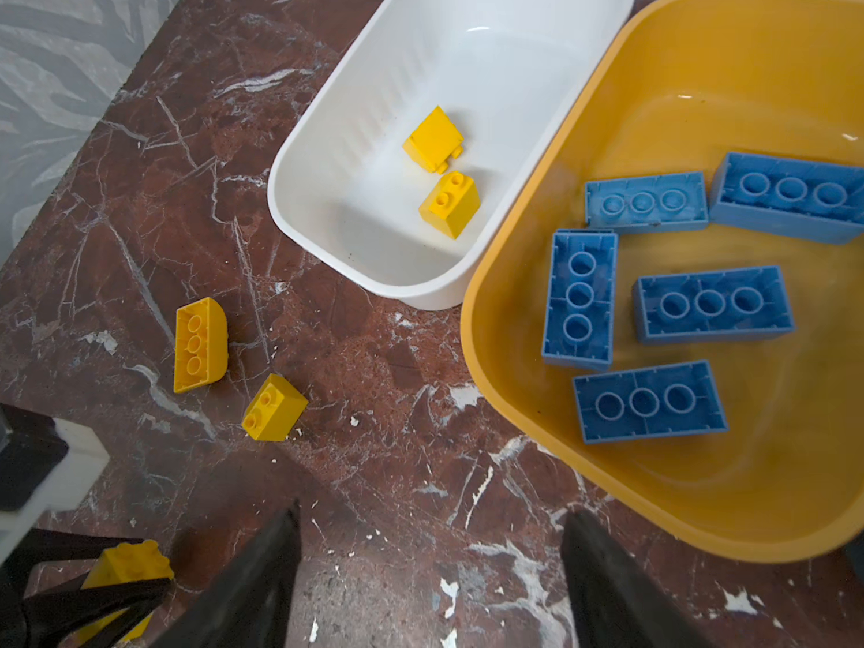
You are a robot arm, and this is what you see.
Input: to get to the yellow tub at x=757, y=67, which way does the gripper go and how far on each axis
Use cm.
Output: right: 19.3, up: 10.0, forward: 19.2
Input: what's the in-plane offset to the white tub at x=487, y=36 from the tool tip's line
Use cm.
Output: right: 5.6, up: 12.7
Input: how far forward along the tool axis is the chunky yellow lego at x=434, y=144 relative to the finger tips
Use cm. Just the number.
Output: 24.0
Input: What left/right and up/down correction puts the chunky yellow lego at x=434, y=144 dead ahead of the jaws? Use cm.
Output: right: 1.0, up: 5.6
Input: Sideways distance, fingertips to the yellow brick at x=272, y=413? Use cm.
Output: left: 9.5
Input: Tell me how much farther the gripper must advance to line up with the yellow brick at x=272, y=413. Use cm. Just the number.
Output: 13.5
Input: How much more forward travel do the fingers need to be level with the white tub at x=487, y=36? Use cm. Just the number.
Output: 31.9
